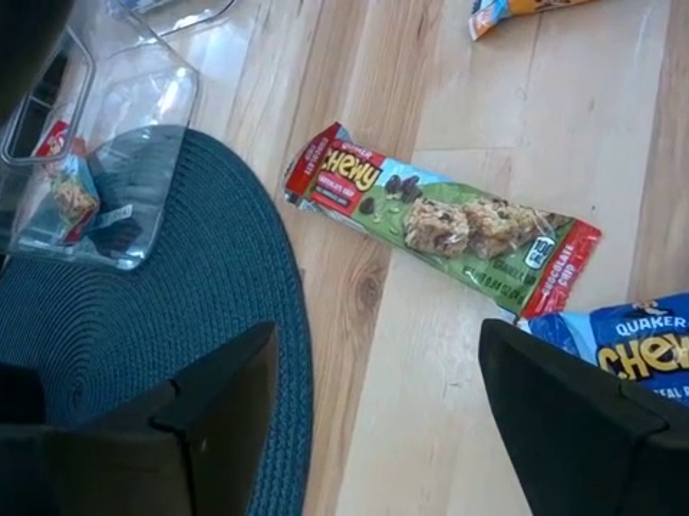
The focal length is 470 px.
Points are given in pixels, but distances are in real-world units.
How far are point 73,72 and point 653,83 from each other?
0.464 metres

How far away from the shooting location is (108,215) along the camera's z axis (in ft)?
1.079

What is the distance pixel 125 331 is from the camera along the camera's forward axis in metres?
0.288

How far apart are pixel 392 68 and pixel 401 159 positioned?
0.164ft

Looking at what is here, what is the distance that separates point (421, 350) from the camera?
182mm

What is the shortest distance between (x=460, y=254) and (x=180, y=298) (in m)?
0.171

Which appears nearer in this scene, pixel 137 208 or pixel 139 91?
pixel 137 208

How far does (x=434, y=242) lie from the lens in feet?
0.569

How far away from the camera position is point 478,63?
19.8 cm

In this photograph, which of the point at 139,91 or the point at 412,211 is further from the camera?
the point at 139,91

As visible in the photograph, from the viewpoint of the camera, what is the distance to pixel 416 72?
0.215 m

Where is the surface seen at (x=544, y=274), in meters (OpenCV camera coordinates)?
(0.067, 0.006, 0.155)

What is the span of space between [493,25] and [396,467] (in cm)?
18.2

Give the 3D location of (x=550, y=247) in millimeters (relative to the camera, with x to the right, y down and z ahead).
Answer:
(69, -4, 155)

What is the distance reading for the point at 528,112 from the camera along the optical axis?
181 millimetres

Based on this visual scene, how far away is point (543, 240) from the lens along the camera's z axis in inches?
6.14

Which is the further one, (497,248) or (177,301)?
(177,301)

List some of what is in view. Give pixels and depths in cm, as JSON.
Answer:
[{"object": "blue raisin bar", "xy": [681, 351], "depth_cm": 12.2}, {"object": "red-ended bar", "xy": [439, 220], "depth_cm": 17.4}]
